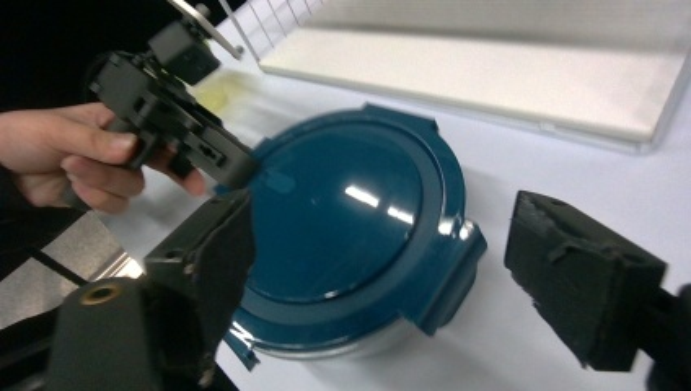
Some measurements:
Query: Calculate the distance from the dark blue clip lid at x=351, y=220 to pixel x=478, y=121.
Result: 15.9 cm
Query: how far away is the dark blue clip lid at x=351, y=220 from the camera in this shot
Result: 17.2 cm
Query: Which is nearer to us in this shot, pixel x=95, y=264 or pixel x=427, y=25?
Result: pixel x=427, y=25
